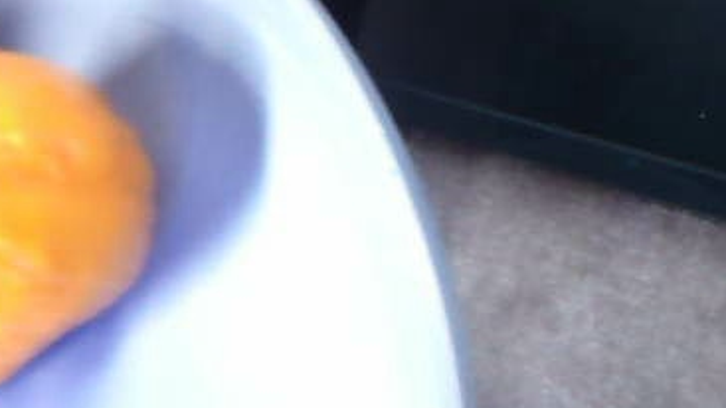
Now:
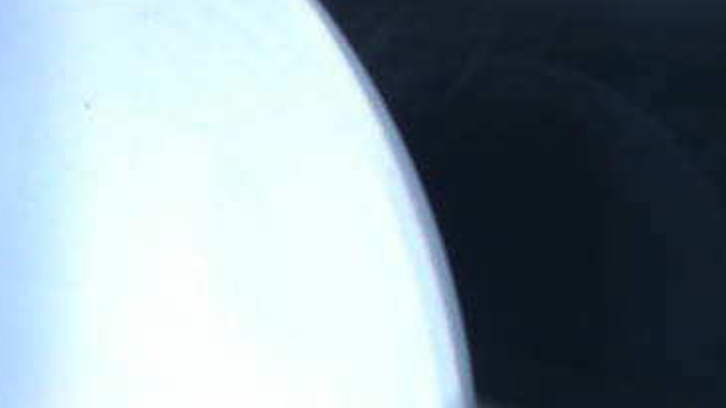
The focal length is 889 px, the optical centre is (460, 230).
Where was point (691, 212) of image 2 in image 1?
out of view
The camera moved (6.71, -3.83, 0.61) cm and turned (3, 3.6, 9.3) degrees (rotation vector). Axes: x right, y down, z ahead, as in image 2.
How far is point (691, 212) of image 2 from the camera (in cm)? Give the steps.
Same point in image 1: out of view, so can't triangulate
Estimated depth ≈ 18.8 cm
